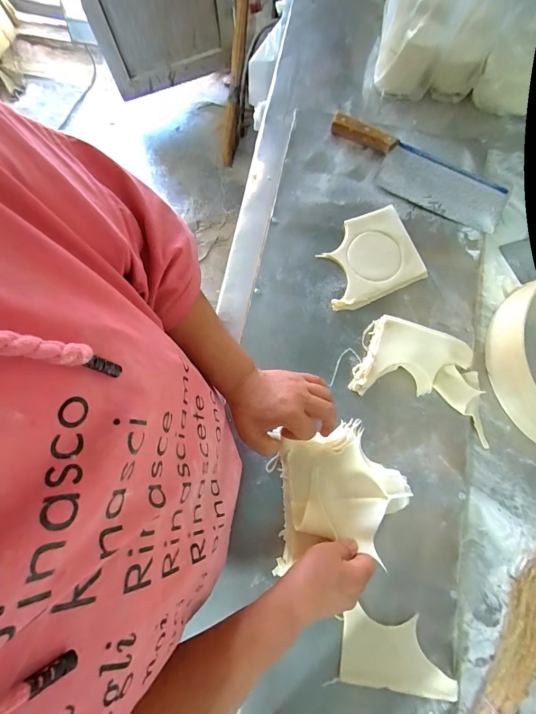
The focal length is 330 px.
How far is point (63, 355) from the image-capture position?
0.15 meters

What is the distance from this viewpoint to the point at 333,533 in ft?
1.30

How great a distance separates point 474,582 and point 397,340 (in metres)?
0.34

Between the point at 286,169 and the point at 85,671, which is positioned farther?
the point at 286,169

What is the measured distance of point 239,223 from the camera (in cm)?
57.4

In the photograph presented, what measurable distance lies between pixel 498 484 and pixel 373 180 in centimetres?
50.9

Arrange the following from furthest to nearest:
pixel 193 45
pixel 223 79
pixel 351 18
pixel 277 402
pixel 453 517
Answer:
1. pixel 223 79
2. pixel 193 45
3. pixel 351 18
4. pixel 453 517
5. pixel 277 402

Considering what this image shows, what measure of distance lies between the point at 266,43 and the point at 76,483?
1.00 meters

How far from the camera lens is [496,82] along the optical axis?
58.3 cm

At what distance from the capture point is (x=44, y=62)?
5.069 feet

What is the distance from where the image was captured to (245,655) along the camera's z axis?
28.8 cm

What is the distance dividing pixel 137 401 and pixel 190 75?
1681 millimetres

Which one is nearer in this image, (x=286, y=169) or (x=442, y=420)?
(x=442, y=420)

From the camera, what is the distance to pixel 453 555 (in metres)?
0.43

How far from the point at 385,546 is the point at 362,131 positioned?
651mm

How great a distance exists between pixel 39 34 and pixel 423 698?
2.43m

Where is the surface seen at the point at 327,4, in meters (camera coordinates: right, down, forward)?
(0.120, -0.713, 0.673)

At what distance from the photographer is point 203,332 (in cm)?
36.6

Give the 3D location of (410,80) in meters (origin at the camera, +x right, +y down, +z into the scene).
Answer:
(0.256, -0.497, 0.597)

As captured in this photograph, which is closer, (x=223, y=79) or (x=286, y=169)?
(x=286, y=169)

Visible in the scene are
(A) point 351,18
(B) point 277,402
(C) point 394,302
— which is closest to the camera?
(B) point 277,402

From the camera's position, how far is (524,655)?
39.3cm

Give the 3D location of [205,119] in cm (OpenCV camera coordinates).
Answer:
(-27.4, -104.1, 145.8)
